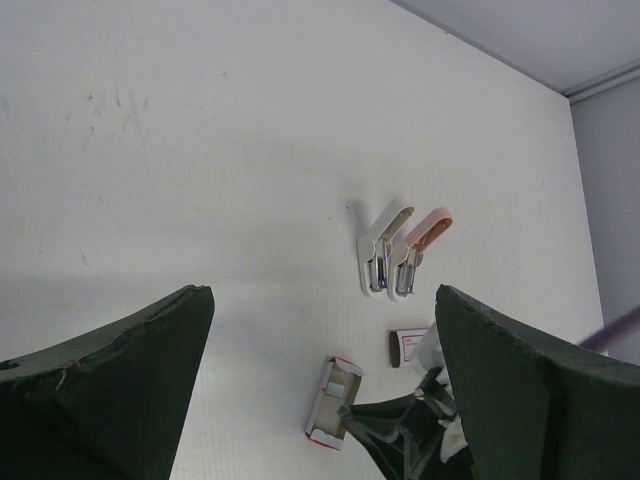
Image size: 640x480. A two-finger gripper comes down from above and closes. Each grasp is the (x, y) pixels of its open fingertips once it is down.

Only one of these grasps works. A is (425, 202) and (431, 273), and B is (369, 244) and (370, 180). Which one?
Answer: A

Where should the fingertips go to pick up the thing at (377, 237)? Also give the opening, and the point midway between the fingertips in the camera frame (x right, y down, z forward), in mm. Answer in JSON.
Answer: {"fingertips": [[374, 214], [432, 250]], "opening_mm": 90, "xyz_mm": [88, -11, 409]}

